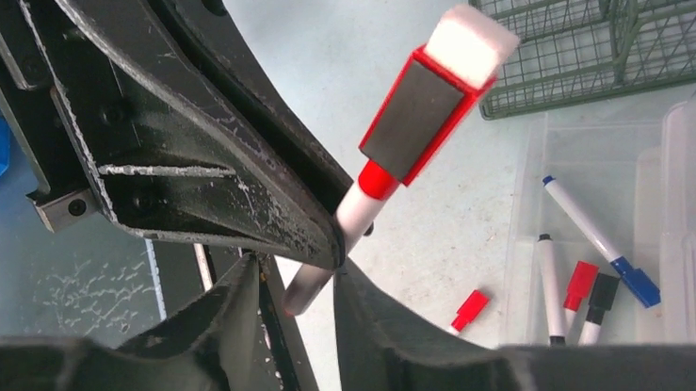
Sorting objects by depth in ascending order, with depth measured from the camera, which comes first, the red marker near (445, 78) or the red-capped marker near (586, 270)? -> The red marker.
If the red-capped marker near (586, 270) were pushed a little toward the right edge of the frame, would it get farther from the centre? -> Yes.
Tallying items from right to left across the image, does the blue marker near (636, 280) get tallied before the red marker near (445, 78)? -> Yes.
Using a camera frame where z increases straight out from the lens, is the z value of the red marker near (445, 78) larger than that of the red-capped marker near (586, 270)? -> No.
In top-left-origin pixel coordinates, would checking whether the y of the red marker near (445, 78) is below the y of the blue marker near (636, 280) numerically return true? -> Yes.
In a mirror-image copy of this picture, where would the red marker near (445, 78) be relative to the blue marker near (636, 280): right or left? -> Right.
